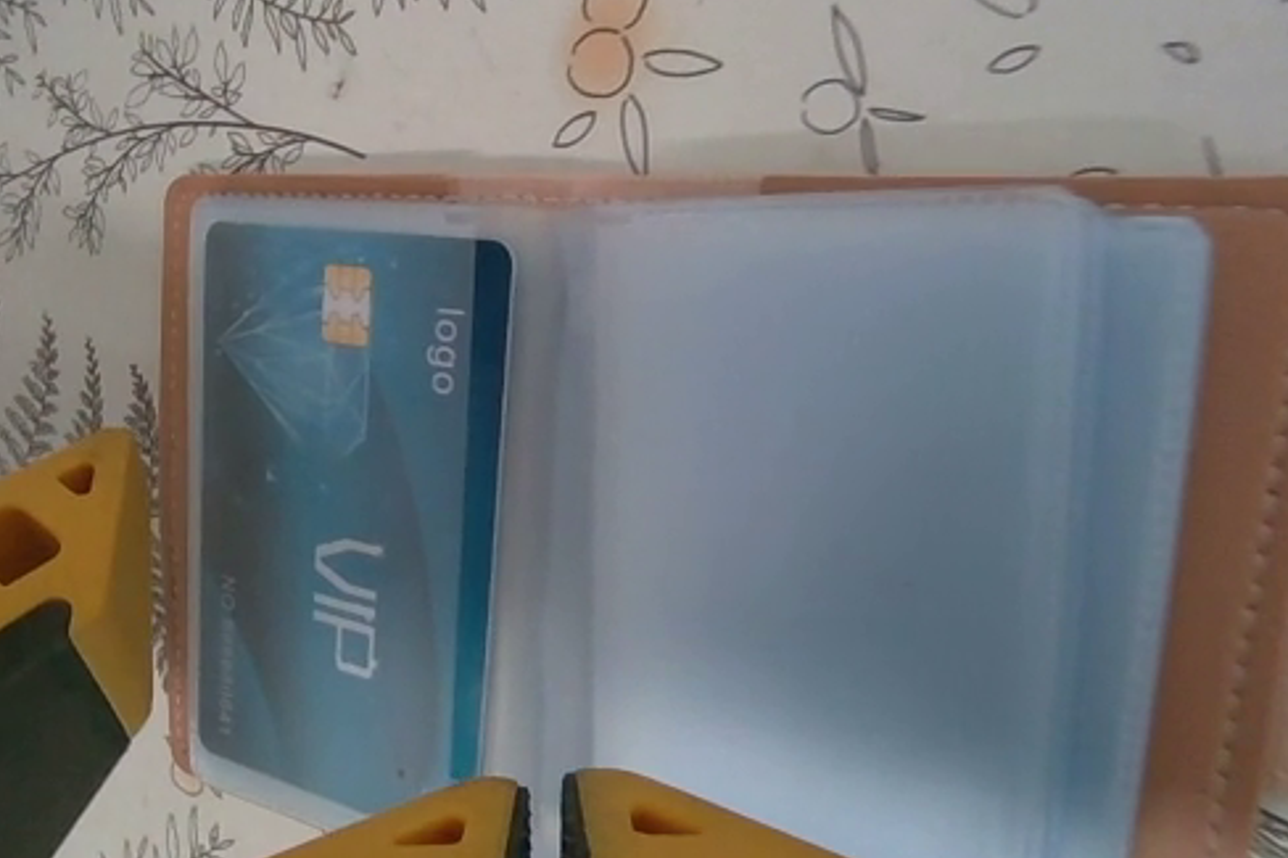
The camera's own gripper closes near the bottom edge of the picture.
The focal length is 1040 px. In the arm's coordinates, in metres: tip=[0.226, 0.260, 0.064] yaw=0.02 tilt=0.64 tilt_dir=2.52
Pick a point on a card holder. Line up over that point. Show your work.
Card holder: at (1273, 502)
Going straight down, the gripper lands at: (714, 695)
Error right in the image ≈ 0.057 m
Error up in the image ≈ 0.027 m
Image right, in the arm's axes = (cos(yaw), sin(yaw)) = (cos(0.02), sin(0.02)) = (1.000, 0.020)
Image up, in the arm's axes = (-sin(yaw), cos(yaw)) = (-0.020, 1.000)
Move = error right × image right + error up × image up = 0.057 × (1.000, 0.020) + 0.027 × (-0.020, 1.000) = (0.056, 0.028) m
Goal = tip + move = (0.226, 0.260) + (0.056, 0.028) = (0.282, 0.288) m
Distance to move = √(0.056² + 0.028²) = 0.063 m
Lined up to begin with (within 0.02 m)? 0.063 ≥ 0.02, so no
